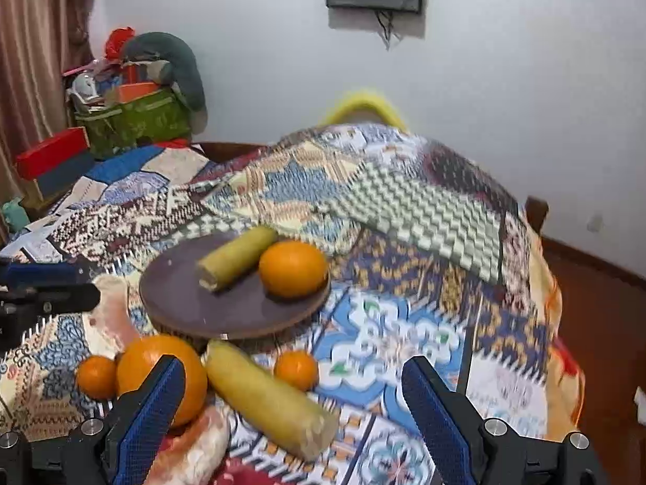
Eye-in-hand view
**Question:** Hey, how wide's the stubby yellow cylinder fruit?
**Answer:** 40 millimeters.

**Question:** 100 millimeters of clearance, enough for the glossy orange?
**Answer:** Yep.

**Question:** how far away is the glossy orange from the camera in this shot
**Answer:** 290 millimeters.

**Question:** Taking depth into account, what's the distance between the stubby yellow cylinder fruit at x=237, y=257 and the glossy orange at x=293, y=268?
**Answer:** 67 millimeters.

